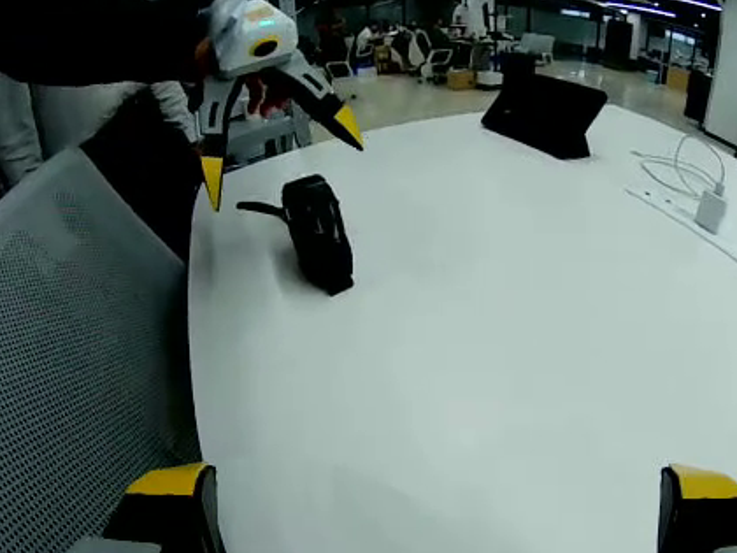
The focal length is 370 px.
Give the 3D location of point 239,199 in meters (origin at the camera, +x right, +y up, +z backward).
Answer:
(-0.200, 0.118, -0.540)

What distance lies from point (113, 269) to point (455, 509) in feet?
1.148

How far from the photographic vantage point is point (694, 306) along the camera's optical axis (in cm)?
25.5

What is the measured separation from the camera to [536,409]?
216 mm

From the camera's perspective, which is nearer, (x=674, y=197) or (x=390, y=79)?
(x=674, y=197)

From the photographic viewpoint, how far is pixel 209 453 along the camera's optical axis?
0.223 m

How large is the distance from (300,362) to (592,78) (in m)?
5.522

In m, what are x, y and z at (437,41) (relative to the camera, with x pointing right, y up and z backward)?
(0.804, 3.193, -4.248)

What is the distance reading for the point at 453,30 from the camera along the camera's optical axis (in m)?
4.265

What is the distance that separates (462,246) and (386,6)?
5.741 m

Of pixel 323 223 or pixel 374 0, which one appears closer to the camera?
pixel 323 223

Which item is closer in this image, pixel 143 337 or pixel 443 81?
pixel 143 337

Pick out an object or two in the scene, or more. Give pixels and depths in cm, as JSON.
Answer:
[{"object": "tape measure", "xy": [318, 234], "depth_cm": 31.7}]

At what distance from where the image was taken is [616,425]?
191mm

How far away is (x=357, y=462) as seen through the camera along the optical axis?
0.686ft

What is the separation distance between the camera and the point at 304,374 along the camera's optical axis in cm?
26.9

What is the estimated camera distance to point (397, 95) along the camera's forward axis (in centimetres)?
410.4

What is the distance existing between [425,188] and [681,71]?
6.177m
